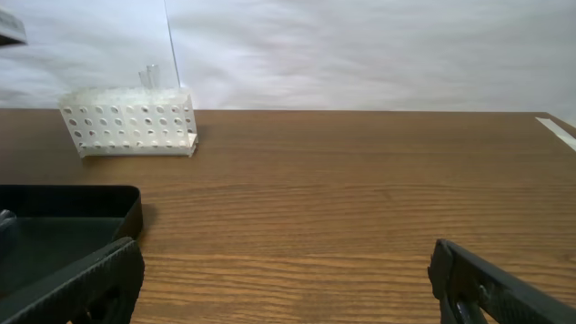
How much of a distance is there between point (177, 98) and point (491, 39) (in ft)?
1.861

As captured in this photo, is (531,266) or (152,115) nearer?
(531,266)

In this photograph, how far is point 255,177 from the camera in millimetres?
425

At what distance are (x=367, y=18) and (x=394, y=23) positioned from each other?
1.99 inches

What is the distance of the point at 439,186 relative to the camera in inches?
16.28

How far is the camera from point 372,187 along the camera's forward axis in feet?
1.344

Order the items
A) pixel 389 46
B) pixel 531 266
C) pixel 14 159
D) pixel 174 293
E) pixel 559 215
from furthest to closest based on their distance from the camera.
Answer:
pixel 389 46
pixel 14 159
pixel 559 215
pixel 531 266
pixel 174 293

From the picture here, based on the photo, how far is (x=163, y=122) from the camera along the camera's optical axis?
1.464 feet

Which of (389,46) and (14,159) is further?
(389,46)

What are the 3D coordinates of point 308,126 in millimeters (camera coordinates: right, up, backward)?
(39, 68, -567)

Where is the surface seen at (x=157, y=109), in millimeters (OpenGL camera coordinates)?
(-191, 77, -435)

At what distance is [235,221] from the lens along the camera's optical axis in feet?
1.145

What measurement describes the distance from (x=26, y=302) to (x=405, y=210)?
371 millimetres

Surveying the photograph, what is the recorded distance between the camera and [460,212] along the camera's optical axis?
1.210ft

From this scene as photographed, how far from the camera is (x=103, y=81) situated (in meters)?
0.596

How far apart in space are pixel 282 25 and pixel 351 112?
0.714ft

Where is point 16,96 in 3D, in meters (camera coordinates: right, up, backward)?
(-0.564, 0.135, -0.611)

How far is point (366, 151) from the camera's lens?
490 mm

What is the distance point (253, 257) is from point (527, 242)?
0.302m

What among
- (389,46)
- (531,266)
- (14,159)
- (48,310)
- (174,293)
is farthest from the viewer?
(389,46)

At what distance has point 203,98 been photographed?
24.32 inches

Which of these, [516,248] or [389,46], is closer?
[516,248]

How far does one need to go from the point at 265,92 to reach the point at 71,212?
1.295ft
